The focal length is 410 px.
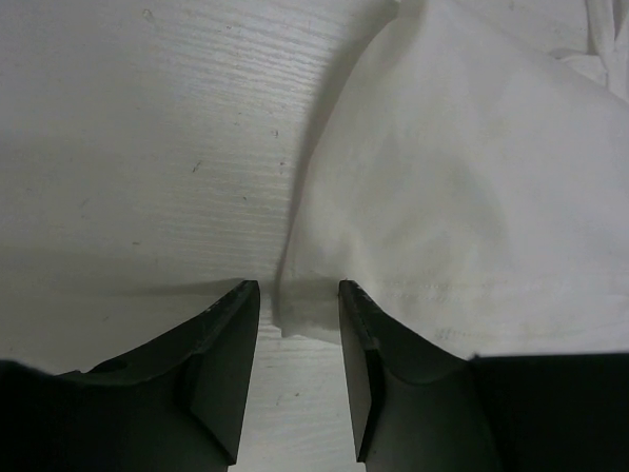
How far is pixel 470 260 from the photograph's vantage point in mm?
184

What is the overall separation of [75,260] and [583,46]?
0.228m

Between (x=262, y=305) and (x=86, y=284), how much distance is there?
61mm

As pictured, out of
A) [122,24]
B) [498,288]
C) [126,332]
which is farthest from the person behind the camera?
[498,288]

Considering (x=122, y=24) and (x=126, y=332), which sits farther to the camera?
(x=126, y=332)

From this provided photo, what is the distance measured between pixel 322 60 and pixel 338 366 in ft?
0.406

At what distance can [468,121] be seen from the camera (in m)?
0.164

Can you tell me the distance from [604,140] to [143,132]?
209 mm

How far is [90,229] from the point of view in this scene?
12.7 cm

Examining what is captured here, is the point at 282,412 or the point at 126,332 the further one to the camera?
the point at 282,412

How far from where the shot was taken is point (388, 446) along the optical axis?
6.1cm

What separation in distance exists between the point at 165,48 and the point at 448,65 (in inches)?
3.94

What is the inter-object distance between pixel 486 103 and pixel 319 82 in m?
0.070

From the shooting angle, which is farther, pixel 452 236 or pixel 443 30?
pixel 452 236

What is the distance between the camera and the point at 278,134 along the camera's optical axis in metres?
0.144

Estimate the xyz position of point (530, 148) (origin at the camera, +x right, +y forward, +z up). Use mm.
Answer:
(96, 182, 39)

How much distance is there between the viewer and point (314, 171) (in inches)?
5.88

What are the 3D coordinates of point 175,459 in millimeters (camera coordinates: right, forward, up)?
(-23, 68, -38)

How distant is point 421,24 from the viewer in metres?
0.146

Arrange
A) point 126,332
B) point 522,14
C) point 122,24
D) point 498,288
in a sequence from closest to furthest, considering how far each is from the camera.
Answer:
point 122,24
point 126,332
point 522,14
point 498,288

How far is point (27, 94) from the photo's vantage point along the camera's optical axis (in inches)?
4.44

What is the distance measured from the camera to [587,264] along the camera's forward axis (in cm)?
21.7

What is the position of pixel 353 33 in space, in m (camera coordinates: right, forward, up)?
(0.014, 0.145, 0.071)
